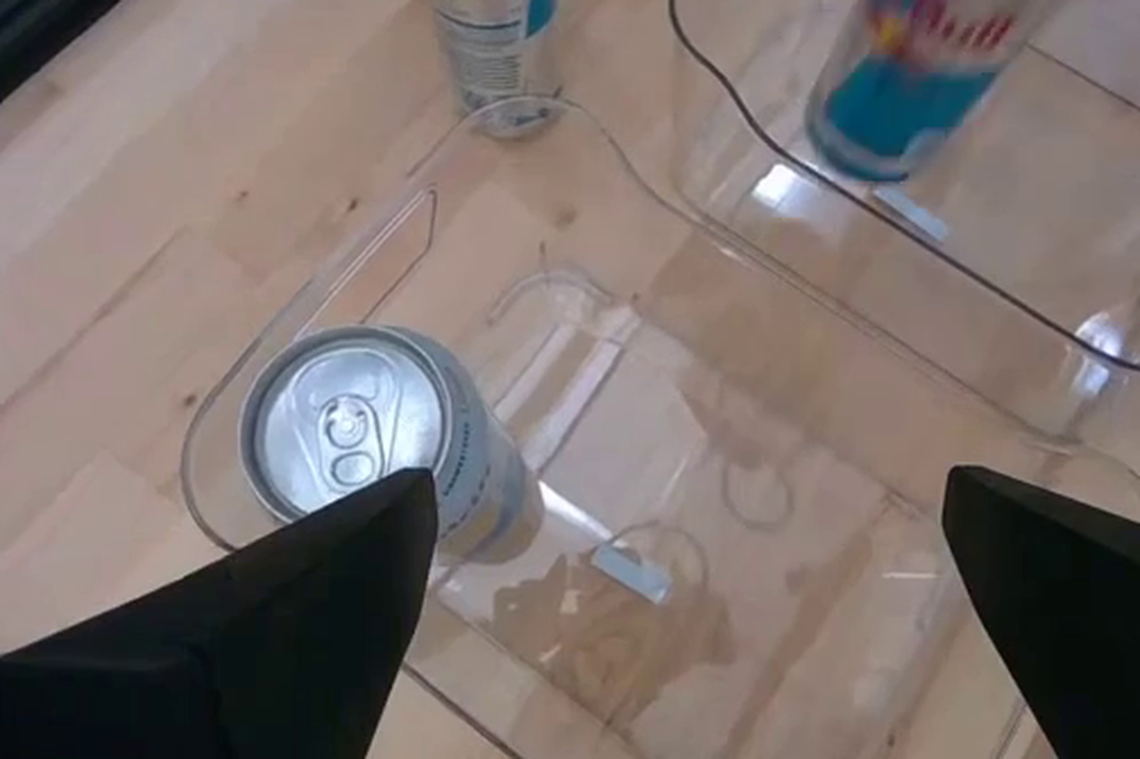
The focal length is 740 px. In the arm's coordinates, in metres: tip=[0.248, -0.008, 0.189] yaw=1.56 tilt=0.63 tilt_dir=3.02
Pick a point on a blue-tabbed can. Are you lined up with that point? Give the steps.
Blue-tabbed can: pixel (943, 19)
Spot straight below the gripper: (610, 562)
Gap right in the image ≈ 0.082 m
Gap up in the image ≈ 0.141 m
Image right, in the arm's axes = (cos(yaw), sin(yaw)) = (cos(1.56), sin(1.56)) = (0.011, 1.000)
Image up, in the arm's axes = (-sin(yaw), cos(yaw)) = (-1.000, 0.011)
Move = gap right × image right + gap up × image up = 0.082 × (0.011, 1.000) + 0.141 × (-1.000, 0.011) = (-0.140, 0.084) m
Target = tip + move = (0.248, -0.008) + (-0.140, 0.084) = (0.108, 0.076) m
Length of the move = √((-0.140)² + 0.084²) = 0.163 m
Lined up (within 0.02 m)? 0.163 ≥ 0.02, so no
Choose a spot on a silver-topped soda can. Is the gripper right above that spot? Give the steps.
Silver-topped soda can: pixel (363, 408)
Spot straight below the gripper: (610, 562)
Gap right in the image ≈ -0.072 m
Gap up in the image ≈ 0.034 m
Image right, in the arm's axes = (cos(yaw), sin(yaw)) = (cos(1.56), sin(1.56)) = (0.011, 1.000)
Image up, in the arm's axes = (-sin(yaw), cos(yaw)) = (-1.000, 0.011)
Move = gap right × image right + gap up × image up = -0.072 × (0.011, 1.000) + 0.034 × (-1.000, 0.011) = (-0.035, -0.072) m
Target = tip + move = (0.248, -0.008) + (-0.035, -0.072) = (0.213, -0.080) m
Length of the move = √((-0.035)² + (-0.072)²) = 0.080 m
Lined up (within 0.02 m)? 0.080 ≥ 0.02, so no
